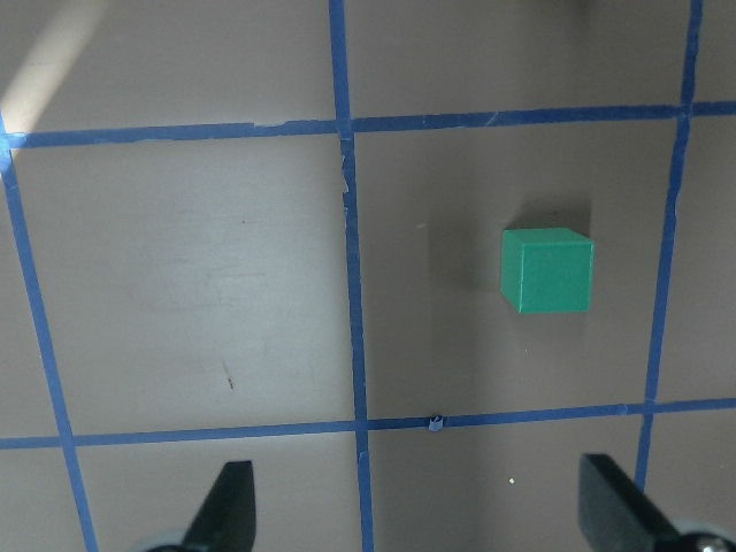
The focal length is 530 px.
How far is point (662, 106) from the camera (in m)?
0.378
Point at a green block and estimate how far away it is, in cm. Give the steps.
Location: (545, 261)
Opposite edges: (501, 270), (592, 270)
Span in pixels = 592 − 501 = 91 px
Physical span ≈ 6.4 cm
Distance from the camera = focal length × physical span / span in pixels = 530 × 6.4 / 91 = 37.3 cm
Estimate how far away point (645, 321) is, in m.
0.425
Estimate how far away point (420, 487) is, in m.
0.463
